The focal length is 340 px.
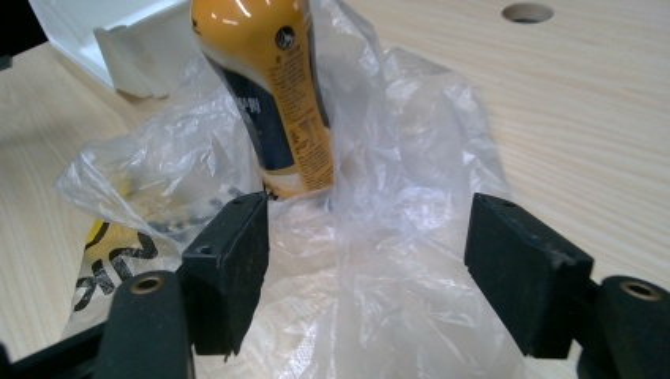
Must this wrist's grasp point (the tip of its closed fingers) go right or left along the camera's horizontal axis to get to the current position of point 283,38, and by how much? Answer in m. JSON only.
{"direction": "left", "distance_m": 0.033}

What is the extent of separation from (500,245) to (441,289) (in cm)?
10.3

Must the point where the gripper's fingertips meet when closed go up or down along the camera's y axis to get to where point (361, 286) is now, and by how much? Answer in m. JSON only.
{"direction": "down", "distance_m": 0.045}

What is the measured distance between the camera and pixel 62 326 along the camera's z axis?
0.207 metres

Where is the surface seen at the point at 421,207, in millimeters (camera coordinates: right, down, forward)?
(54, 11, 212)

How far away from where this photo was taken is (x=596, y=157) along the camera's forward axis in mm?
230

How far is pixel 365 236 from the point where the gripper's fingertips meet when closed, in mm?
99

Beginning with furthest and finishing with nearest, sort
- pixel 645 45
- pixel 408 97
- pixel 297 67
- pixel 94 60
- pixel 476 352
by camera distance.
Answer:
pixel 94 60 > pixel 645 45 > pixel 408 97 > pixel 297 67 > pixel 476 352

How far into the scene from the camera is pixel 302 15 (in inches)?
6.46

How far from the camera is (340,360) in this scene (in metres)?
0.168

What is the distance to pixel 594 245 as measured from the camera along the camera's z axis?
0.630 ft

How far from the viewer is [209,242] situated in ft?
0.237

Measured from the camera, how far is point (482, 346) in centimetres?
15.9

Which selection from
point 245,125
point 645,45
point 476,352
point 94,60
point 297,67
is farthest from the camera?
point 94,60

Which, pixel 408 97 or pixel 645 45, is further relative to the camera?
pixel 645 45

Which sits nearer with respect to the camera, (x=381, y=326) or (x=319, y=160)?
(x=381, y=326)

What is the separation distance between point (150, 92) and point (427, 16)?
31.1 cm

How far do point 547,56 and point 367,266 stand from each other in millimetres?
265

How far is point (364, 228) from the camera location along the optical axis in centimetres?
21.2

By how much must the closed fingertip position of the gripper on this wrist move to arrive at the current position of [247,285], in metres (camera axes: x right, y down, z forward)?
(-0.029, 0.014, -0.031)

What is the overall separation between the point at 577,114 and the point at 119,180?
0.329m

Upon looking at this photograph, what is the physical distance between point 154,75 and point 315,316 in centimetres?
28.4

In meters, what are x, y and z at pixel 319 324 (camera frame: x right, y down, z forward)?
(-0.007, 0.071, 0.182)

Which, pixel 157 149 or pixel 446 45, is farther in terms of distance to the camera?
pixel 446 45

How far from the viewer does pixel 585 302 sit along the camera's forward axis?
0.067 metres

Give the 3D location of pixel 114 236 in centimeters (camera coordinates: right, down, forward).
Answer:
(-14.1, 2.9, 21.9)

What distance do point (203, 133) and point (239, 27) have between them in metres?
0.097
